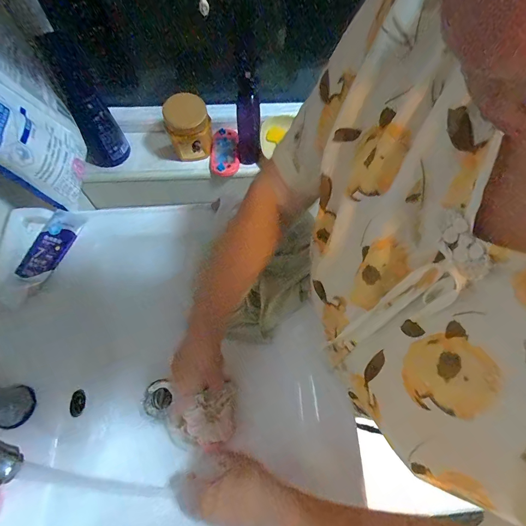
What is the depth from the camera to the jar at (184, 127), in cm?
70.2
